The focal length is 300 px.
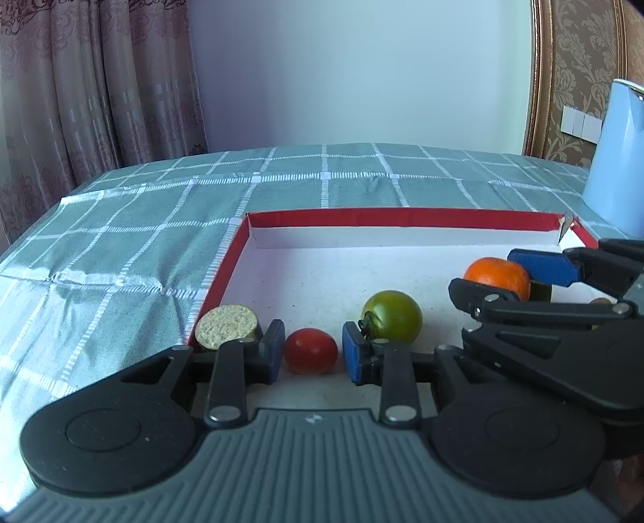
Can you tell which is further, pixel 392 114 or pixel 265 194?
pixel 392 114

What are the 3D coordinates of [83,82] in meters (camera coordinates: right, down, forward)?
(-0.627, -0.470, 0.529)

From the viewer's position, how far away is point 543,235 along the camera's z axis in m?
0.235

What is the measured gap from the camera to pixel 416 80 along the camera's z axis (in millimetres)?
830

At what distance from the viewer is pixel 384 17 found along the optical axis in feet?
2.386

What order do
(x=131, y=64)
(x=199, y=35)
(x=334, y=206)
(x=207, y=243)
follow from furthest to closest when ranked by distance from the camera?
(x=199, y=35)
(x=131, y=64)
(x=334, y=206)
(x=207, y=243)

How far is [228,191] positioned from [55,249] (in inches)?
9.97

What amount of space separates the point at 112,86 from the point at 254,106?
551mm

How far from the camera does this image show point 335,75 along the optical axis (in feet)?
2.955

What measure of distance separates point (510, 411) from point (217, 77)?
127.4cm

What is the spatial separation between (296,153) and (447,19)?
76.7cm

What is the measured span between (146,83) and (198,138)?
0.357m

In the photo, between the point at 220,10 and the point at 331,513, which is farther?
the point at 220,10

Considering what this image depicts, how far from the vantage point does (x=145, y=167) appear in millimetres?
515

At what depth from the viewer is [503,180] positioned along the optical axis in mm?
384

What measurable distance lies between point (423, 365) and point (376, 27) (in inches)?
41.06

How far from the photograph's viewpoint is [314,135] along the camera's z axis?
3.465 feet

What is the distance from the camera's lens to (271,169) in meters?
0.425

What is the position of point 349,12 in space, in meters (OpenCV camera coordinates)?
(0.120, -0.806, 0.747)

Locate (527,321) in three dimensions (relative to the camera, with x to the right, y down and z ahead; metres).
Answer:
(0.080, 0.025, 0.089)

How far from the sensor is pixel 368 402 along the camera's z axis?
5.60 inches

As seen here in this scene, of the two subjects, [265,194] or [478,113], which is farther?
[478,113]

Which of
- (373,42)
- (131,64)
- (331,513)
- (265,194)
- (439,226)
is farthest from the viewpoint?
(373,42)
